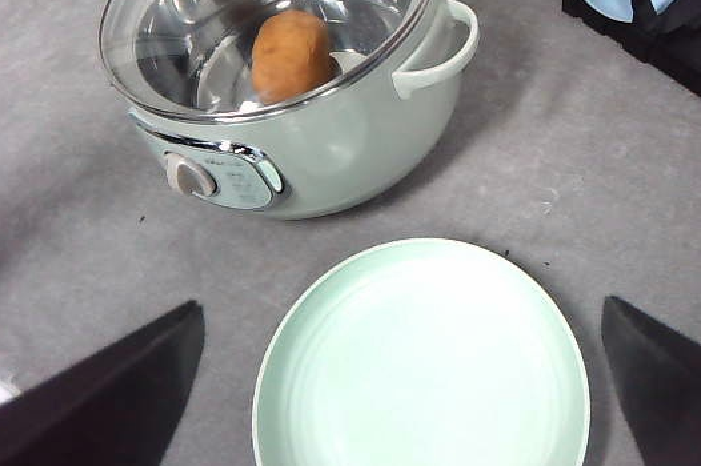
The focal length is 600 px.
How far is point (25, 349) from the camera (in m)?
0.45
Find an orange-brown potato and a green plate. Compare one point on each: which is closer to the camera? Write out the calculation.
Orange-brown potato: at (292, 63), depth ≈ 42.9 cm
Green plate: at (423, 372), depth ≈ 37.9 cm
Depths: 37.9 < 42.9
Answer: green plate
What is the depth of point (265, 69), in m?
0.43
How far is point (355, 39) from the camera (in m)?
0.52
